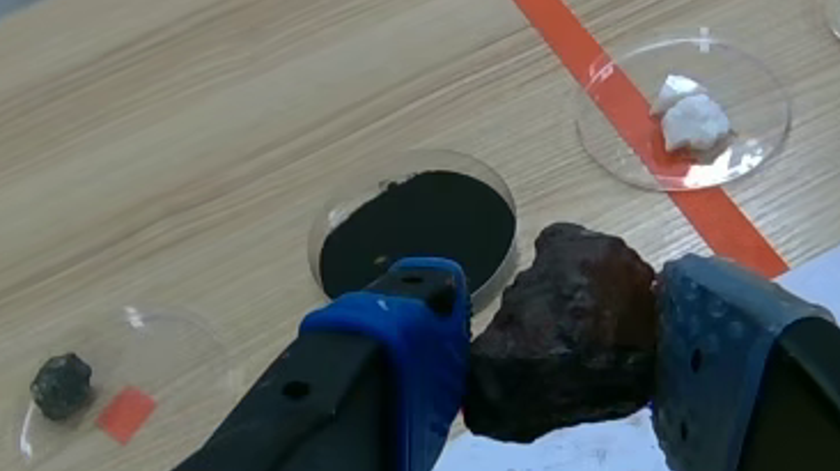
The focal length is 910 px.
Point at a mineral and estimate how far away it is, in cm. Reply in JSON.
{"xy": [558, 336], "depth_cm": 13.6}
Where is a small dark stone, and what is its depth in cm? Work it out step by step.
Location: (63, 387)
Edges: (61, 354), (61, 421)
Size in pixels = 421 - 354 = 67 px
True size: about 2.7 cm
Depth = focal length * true size / size in pixels = 910 * 2.7 / 67 = 36.7 cm
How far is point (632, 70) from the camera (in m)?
0.418
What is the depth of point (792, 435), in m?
0.108
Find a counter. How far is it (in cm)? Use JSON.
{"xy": [10, 171], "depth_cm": 45.8}
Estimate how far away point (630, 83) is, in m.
0.413
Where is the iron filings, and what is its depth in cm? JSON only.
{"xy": [409, 224], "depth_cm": 38.8}
